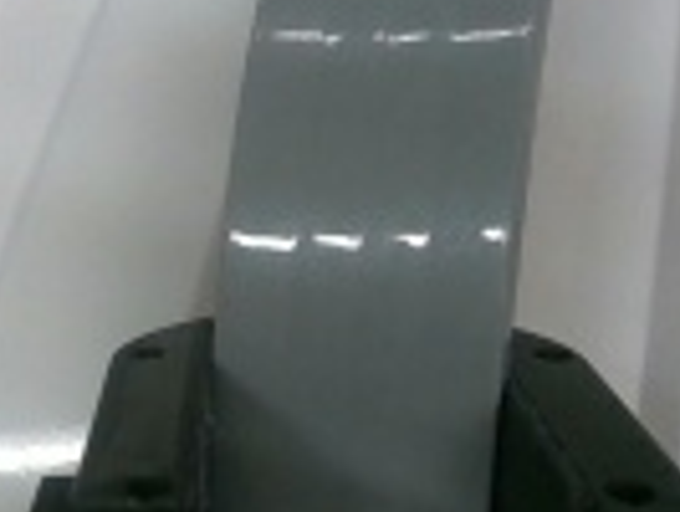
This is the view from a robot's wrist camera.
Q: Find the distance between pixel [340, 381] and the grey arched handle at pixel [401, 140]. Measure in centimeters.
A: 2.3 centimeters
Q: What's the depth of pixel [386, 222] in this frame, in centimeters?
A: 10.3 centimeters
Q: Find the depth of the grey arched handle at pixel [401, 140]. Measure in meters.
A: 0.105 meters
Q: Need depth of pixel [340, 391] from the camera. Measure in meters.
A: 0.103 meters
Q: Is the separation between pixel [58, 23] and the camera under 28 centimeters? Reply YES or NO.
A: YES
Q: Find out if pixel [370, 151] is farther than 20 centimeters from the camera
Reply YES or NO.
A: NO
